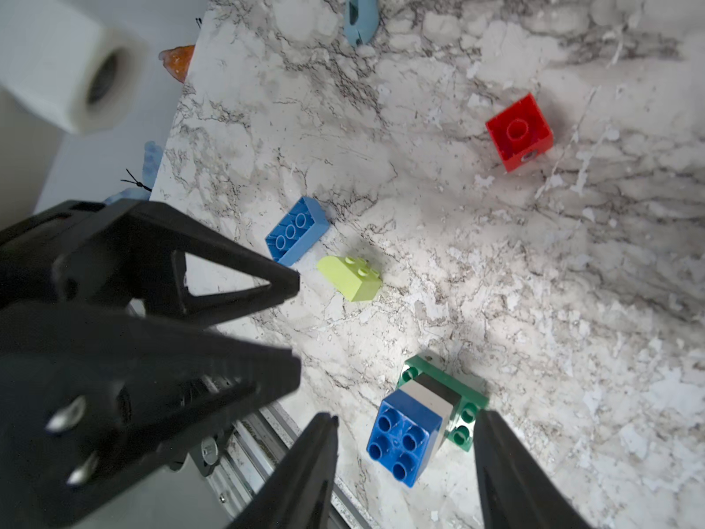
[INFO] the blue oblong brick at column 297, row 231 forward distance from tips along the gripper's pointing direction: 202 mm.
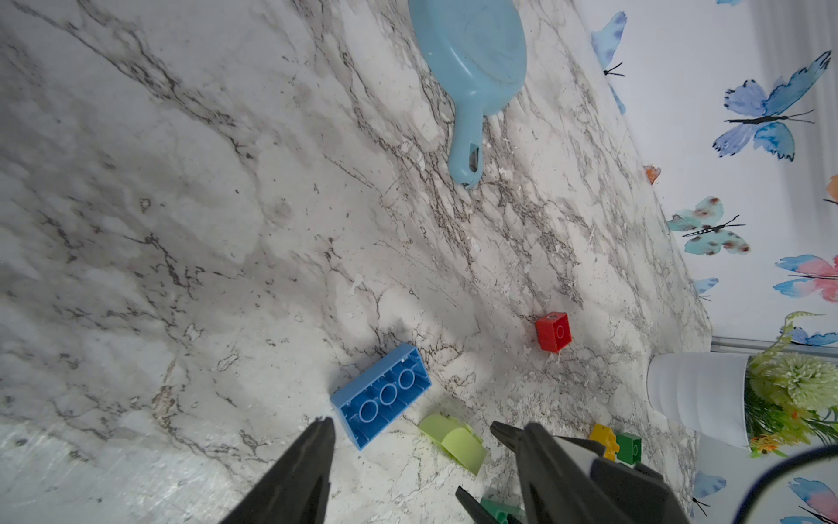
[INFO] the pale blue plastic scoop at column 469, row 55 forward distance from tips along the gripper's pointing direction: 238 mm.
